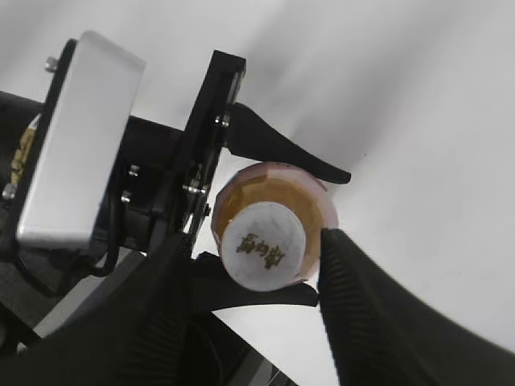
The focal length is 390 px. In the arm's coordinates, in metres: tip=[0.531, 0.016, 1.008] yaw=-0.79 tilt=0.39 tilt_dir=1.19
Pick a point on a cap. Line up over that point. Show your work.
Cap: pixel (265, 245)
Where the gripper would land: (261, 248)
Error right in the image ≈ 0.001 m
Error up in the image ≈ 0.001 m
Image right, in the arm's axes = (cos(yaw), sin(yaw)) = (cos(-0.79), sin(-0.79)) = (0.704, -0.710)
Image up, in the arm's axes = (-sin(yaw), cos(yaw)) = (0.710, 0.704)
Move = error right × image right + error up × image up = 0.001 × (0.704, -0.710) + 0.001 × (0.710, 0.704) = (0.001, 0.000) m
Target = tip + move = (0.531, 0.016) + (0.001, 0.000) = (0.532, 0.016) m
Length of the move = √(0.001² + 0.000²) = 0.001 m
Already lined up (within 0.02 m)? 0.001 < 0.02, so yes
